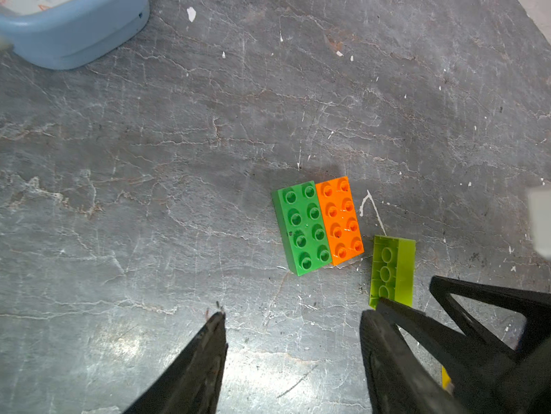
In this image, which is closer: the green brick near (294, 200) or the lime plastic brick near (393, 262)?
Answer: the green brick
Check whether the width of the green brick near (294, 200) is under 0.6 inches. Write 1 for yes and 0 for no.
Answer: 0
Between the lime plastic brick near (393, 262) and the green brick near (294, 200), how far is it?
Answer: 4.1 inches
